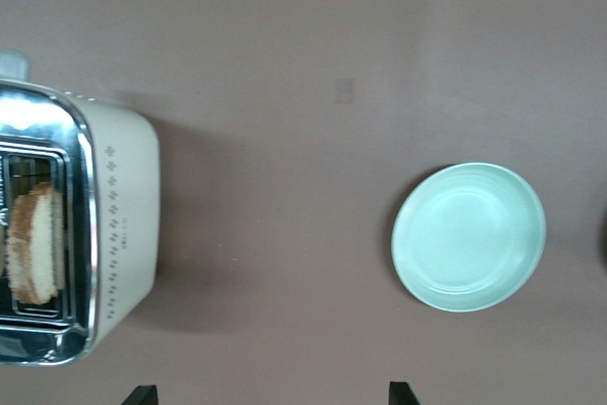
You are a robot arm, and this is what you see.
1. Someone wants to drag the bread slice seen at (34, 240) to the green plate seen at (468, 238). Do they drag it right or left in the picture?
Right.
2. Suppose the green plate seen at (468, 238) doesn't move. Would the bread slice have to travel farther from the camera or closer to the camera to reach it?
Farther.
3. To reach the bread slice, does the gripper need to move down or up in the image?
Up.
